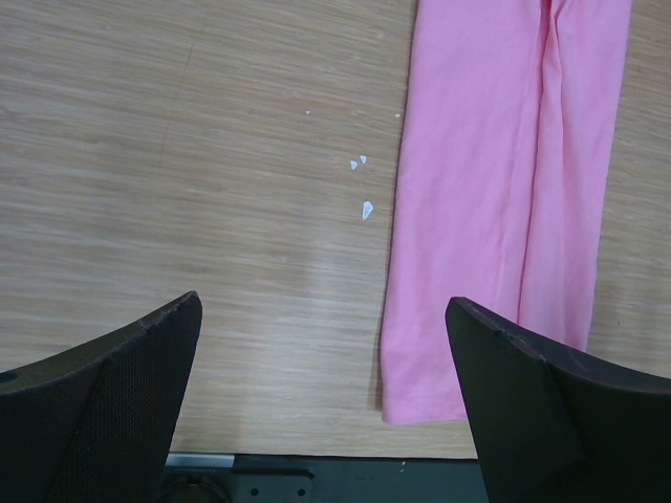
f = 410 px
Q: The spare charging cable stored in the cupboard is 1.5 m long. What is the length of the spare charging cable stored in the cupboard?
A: 1.5 m
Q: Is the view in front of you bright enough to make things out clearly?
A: Yes, it's evenly lit and clear
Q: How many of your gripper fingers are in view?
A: Two
Q: Distance the end effector must still advance to draw level with the light pink t-shirt at pixel column 503, row 157?
A: 9.4 inches
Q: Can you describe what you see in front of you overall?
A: I'm looking down at a light brown wood-grain surface with a folded pink cloth lying lengthwise on the right side. A few small pale marks are on the surface to the left of the cloth. My two dark gripper fingers reach in from the lower corners, and a dark area runs along the bottom beyond the surface's edge.
